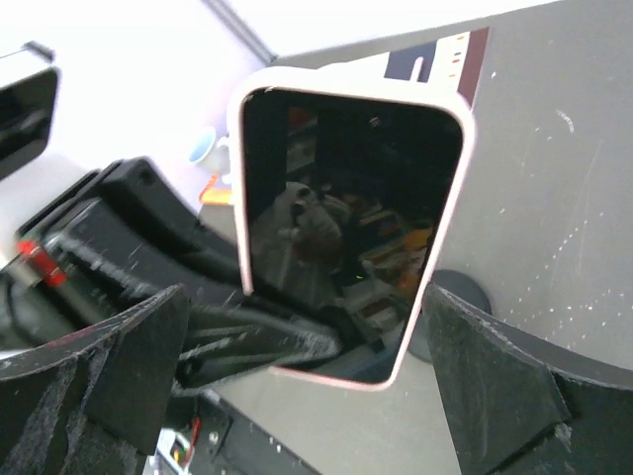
* **the phone at x=350, y=168 horizontal side vs hand:** Right
